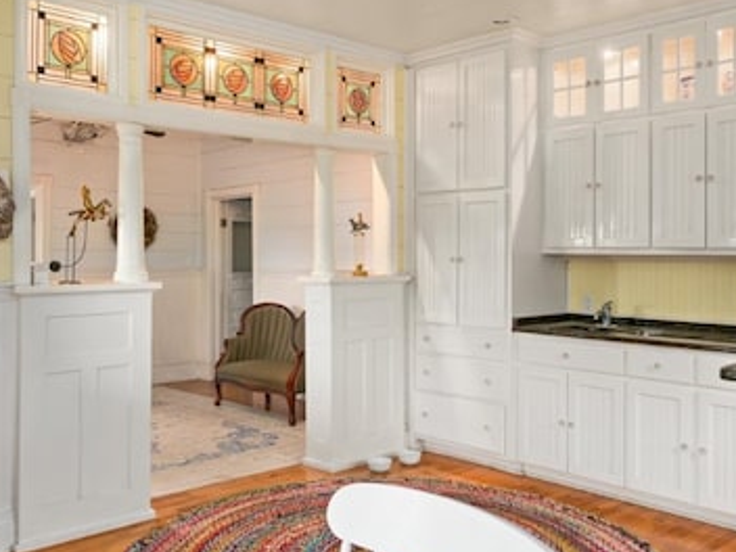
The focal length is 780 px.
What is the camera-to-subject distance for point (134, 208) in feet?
13.3

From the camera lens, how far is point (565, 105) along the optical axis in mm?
4874

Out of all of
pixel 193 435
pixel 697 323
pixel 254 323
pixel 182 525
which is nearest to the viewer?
pixel 182 525

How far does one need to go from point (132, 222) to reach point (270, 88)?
1179mm

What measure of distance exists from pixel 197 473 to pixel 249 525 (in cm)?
103

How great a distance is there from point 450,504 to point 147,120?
3.13 m

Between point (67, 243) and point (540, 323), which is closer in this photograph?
point (540, 323)

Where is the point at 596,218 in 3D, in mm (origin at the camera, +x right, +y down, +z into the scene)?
(1369, -344, 4726)

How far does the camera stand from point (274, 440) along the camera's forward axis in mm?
5571

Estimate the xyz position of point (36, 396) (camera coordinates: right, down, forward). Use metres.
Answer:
(-1.53, 0.56, 3.59)

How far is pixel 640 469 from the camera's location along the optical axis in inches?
165

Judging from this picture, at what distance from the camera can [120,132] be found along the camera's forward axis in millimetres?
3960

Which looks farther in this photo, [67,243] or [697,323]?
[67,243]

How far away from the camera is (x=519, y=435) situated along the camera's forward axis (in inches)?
187

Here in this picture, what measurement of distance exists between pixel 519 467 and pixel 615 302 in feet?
4.03

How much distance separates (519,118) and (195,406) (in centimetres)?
373

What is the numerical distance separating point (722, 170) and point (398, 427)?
2.55 metres

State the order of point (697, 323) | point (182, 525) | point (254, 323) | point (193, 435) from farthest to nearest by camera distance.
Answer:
point (254, 323) > point (193, 435) > point (697, 323) > point (182, 525)

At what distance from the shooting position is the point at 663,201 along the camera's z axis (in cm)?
441

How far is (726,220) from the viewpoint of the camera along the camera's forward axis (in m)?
4.16

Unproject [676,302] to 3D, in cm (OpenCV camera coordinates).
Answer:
(186, 16, 477)

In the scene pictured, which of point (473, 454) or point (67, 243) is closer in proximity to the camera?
point (473, 454)

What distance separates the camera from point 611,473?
4.31 metres
